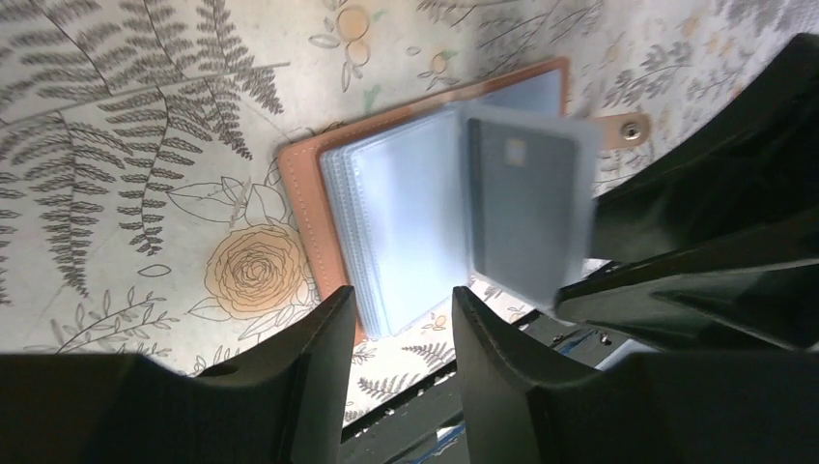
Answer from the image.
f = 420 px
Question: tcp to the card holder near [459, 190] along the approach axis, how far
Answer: about 5.7 centimetres

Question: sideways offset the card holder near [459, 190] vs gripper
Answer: right: 2.4 centimetres

